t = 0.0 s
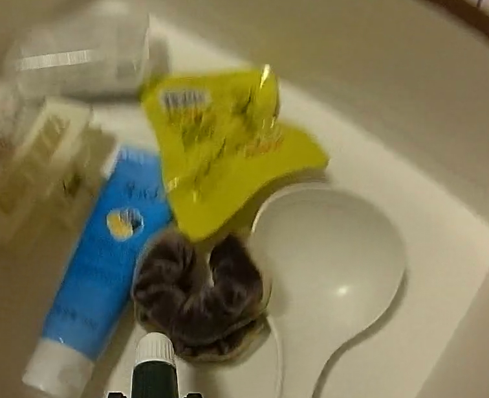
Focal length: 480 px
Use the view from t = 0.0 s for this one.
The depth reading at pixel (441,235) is 25.3 cm.
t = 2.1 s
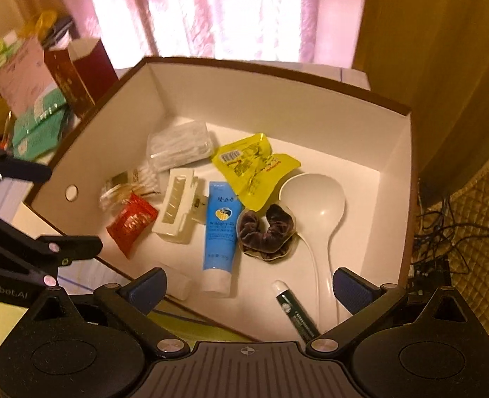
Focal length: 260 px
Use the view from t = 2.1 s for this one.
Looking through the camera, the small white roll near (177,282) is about 26.1 cm away.
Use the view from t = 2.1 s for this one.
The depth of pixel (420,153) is 58.5 cm.
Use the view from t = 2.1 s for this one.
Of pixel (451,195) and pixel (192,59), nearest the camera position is pixel (192,59).
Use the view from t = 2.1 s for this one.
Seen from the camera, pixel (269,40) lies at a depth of 121.1 cm.
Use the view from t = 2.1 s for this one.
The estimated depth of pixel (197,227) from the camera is 30.1 cm.
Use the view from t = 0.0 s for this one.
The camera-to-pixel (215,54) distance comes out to 30.4 cm.
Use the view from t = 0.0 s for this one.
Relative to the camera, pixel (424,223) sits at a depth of 25.6 cm.
